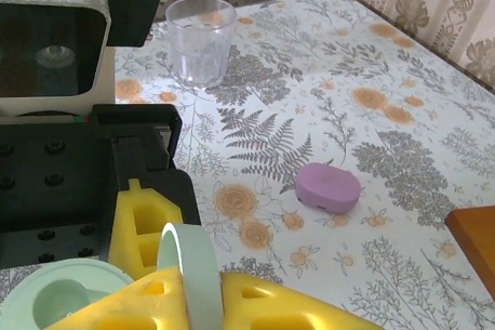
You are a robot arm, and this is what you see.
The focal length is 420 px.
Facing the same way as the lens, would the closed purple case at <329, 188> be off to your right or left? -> right
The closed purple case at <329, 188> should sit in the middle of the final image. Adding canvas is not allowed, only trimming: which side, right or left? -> left
